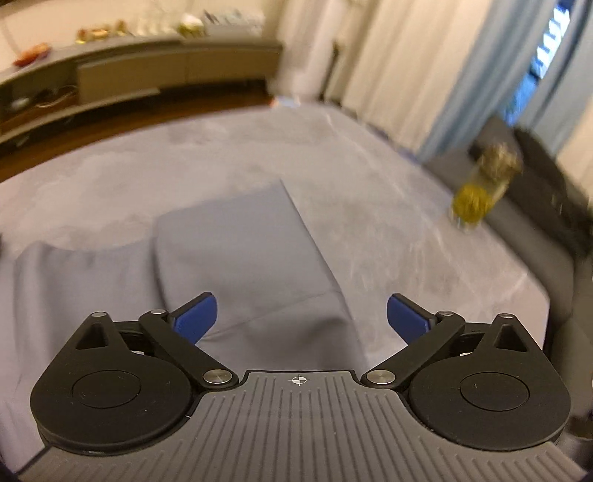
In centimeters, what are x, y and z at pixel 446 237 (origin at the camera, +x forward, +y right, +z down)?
(41.2, 23.5, 1.0)

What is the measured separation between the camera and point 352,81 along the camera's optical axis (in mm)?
1638

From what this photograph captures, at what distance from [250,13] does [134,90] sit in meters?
1.017

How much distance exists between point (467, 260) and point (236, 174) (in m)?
0.385

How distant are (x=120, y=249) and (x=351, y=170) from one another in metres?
0.378

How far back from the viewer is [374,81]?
5.046 ft

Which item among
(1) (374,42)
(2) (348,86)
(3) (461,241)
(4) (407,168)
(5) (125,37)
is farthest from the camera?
(2) (348,86)

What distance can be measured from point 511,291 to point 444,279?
0.540ft

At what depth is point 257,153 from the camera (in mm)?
431

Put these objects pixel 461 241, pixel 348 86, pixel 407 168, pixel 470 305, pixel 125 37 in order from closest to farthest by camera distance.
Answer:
pixel 470 305, pixel 461 241, pixel 407 168, pixel 125 37, pixel 348 86

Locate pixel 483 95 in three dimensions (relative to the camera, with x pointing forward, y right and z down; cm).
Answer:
(110.4, 96.9, -73.6)

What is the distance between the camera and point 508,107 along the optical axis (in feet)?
3.526

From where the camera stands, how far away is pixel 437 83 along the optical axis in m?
1.242

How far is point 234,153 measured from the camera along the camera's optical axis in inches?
16.33

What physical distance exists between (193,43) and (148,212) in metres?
1.350

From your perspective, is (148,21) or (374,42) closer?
(148,21)

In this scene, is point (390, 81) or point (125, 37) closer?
point (125, 37)

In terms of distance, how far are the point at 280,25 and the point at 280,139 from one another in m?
1.593

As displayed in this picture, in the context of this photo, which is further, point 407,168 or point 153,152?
point 407,168

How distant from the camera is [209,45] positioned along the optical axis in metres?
1.185

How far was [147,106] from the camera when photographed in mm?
1289

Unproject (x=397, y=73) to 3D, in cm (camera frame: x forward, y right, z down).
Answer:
(139.8, 56.7, -96.7)

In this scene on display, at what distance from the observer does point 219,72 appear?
134.8cm
